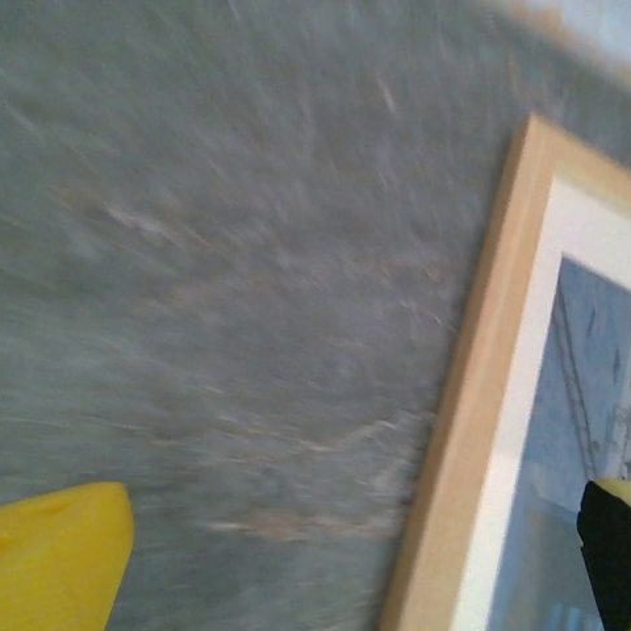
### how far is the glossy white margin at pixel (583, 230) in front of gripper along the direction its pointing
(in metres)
0.211 m.

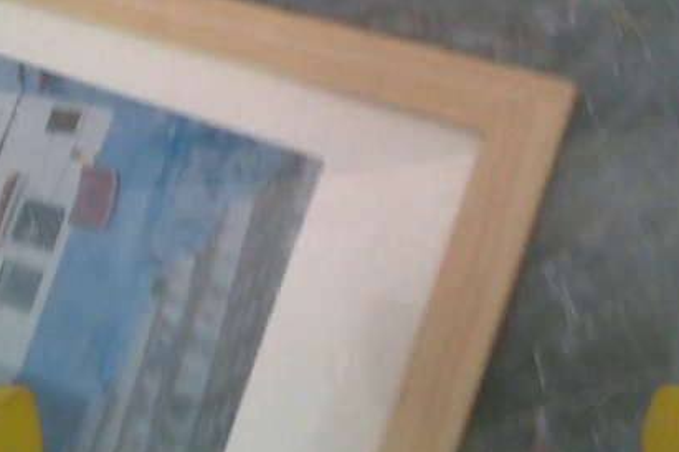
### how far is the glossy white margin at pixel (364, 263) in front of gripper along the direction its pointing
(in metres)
0.109 m.

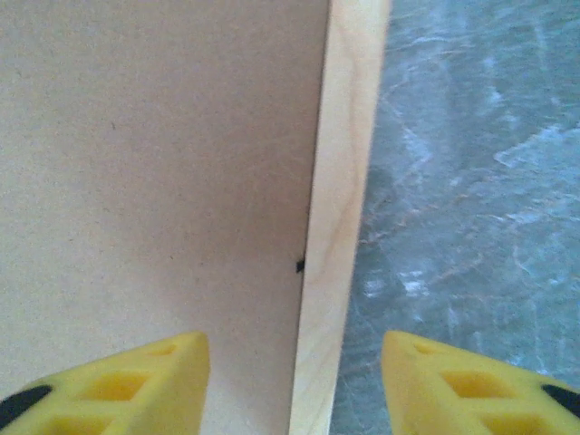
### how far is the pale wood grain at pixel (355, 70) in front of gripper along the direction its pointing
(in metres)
0.029 m.

